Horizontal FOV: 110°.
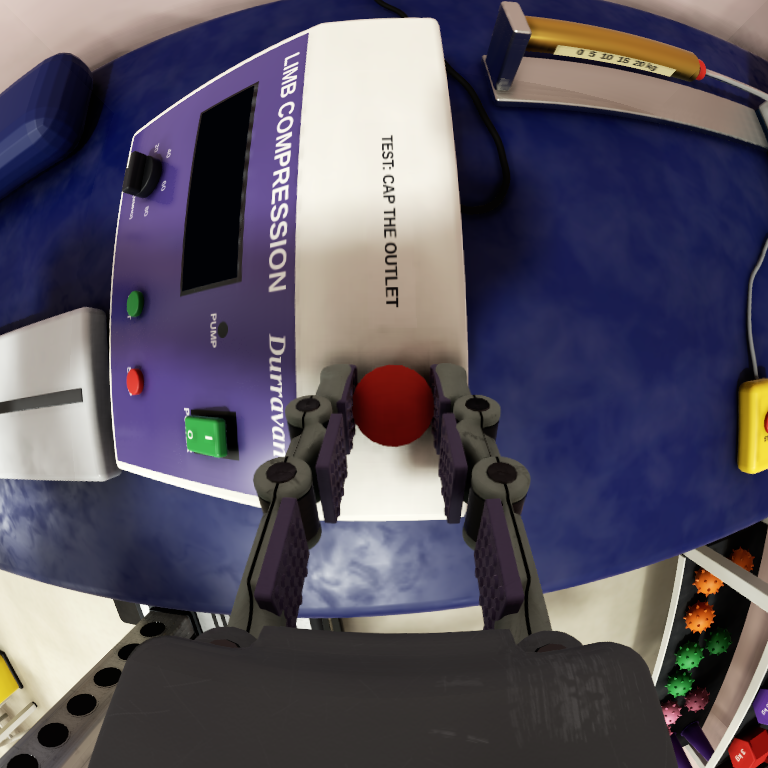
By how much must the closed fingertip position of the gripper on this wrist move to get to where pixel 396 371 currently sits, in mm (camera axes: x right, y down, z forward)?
(1, -15, -1)

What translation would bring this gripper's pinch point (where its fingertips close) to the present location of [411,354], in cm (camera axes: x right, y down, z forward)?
(0.8, -2.3, 2.5)

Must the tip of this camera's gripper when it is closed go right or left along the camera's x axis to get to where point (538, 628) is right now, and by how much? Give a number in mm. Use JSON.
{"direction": "right", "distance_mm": 26}

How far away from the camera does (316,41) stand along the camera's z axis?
6.31 inches

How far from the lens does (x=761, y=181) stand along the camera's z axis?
0.886 ft

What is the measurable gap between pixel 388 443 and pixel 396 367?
0.088 ft

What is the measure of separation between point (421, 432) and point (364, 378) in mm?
28

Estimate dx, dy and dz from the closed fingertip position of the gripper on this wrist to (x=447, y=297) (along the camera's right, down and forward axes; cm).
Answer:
(2.3, -4.7, 2.4)

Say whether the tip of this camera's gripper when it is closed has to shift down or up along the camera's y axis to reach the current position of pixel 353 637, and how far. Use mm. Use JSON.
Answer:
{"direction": "down", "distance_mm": 26}

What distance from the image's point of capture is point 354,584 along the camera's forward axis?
30.3cm

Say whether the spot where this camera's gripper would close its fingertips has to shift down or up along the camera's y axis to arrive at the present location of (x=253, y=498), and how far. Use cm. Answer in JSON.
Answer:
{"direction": "down", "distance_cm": 4.6}

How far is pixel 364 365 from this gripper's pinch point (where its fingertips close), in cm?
3.4

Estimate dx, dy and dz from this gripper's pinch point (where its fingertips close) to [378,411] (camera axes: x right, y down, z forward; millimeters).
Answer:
(-5, -1, 0)

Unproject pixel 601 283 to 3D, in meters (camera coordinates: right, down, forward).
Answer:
(0.177, -0.082, 0.286)

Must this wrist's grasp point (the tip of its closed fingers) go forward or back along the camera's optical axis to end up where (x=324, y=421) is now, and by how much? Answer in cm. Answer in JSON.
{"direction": "back", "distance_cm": 1.9}

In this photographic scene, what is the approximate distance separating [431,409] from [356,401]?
0.026 meters

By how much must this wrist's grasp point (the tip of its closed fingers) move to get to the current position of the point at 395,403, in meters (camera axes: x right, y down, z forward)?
(0.001, -0.004, 0.000)

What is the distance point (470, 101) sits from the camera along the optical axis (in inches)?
11.16

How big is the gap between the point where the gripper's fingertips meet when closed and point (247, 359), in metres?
0.082

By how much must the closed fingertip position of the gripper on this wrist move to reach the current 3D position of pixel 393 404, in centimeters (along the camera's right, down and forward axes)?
(0.0, -0.4, 0.0)
